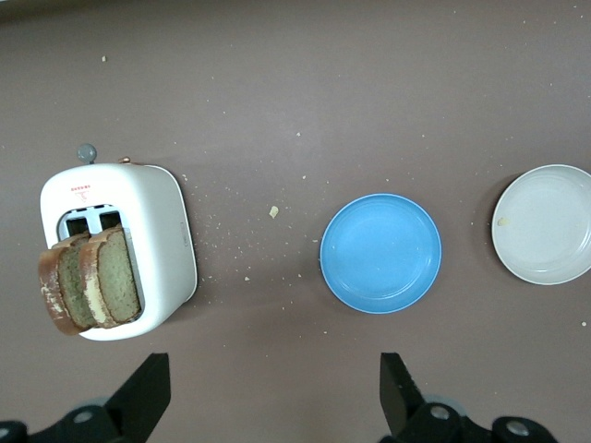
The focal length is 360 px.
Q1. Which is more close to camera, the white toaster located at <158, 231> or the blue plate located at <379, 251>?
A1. the white toaster

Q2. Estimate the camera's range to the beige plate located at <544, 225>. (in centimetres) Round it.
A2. 59 centimetres

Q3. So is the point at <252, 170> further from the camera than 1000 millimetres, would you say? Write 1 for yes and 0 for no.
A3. 0

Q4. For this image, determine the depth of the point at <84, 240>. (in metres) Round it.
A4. 0.43 metres

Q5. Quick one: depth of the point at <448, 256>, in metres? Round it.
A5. 0.61 metres

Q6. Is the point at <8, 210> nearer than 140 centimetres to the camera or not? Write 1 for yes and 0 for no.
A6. 1

